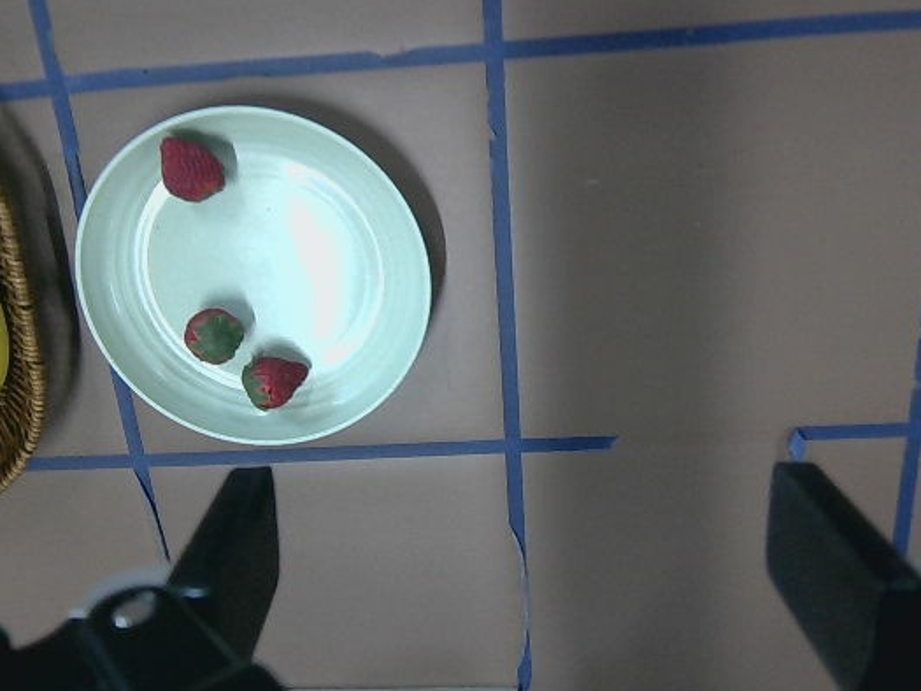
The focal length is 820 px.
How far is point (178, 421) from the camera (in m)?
0.512
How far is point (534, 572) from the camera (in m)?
0.534
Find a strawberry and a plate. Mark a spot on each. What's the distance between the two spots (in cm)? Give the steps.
Strawberry: pixel (192, 170), depth ≈ 42.4 cm
Plate: pixel (309, 249), depth ≈ 46.3 cm
Gap across the image ≈ 6.6 cm
Depth gap = 46.3 − 42.4 = 3.9 cm
Straight-line distance = √(gap across the image² + depth gap²) = √(6.6² + 3.9²) = 7.7 cm
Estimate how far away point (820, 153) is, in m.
0.435
